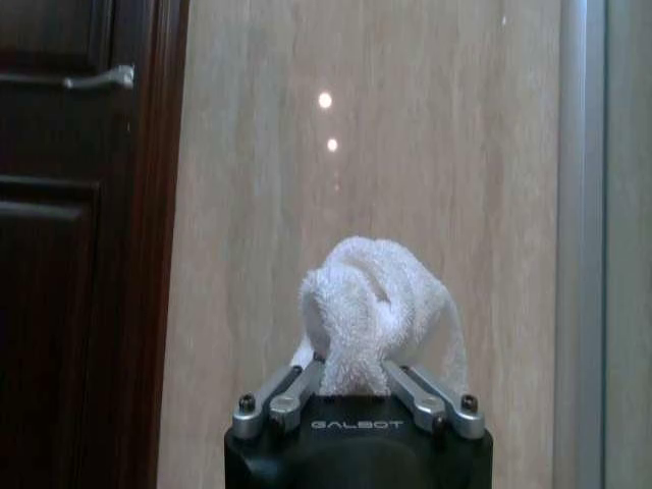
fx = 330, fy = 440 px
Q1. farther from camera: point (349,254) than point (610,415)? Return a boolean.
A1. false

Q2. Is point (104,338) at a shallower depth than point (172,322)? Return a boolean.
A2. false

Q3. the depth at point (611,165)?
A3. 414 mm

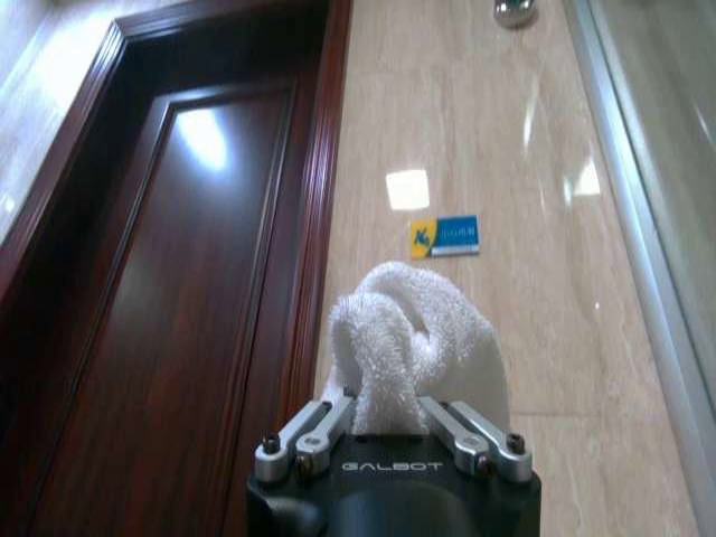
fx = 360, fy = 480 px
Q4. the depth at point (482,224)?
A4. 665 mm

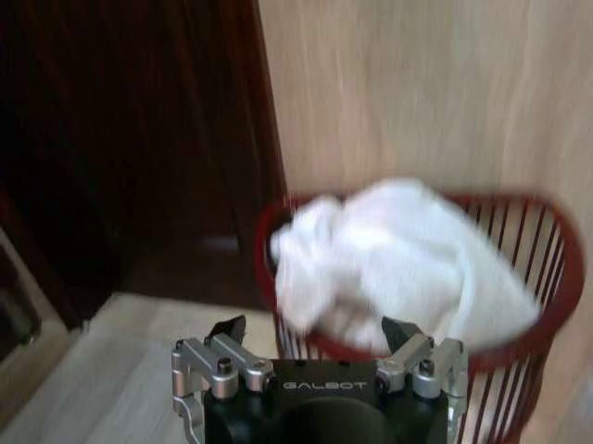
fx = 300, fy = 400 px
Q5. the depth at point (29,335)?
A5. 964 mm

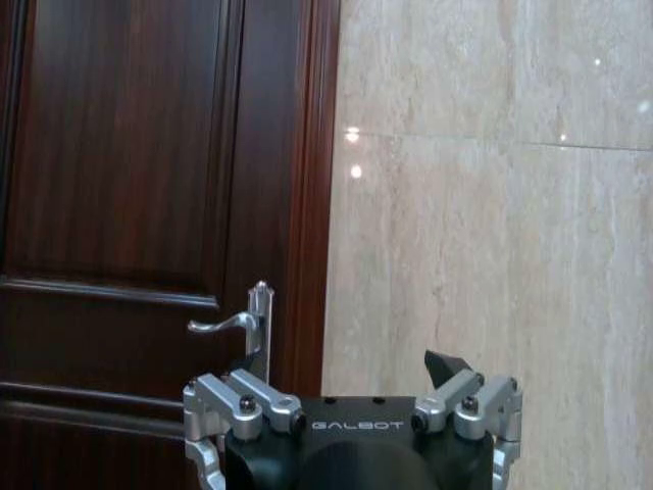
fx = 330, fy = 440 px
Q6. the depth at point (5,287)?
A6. 594 mm

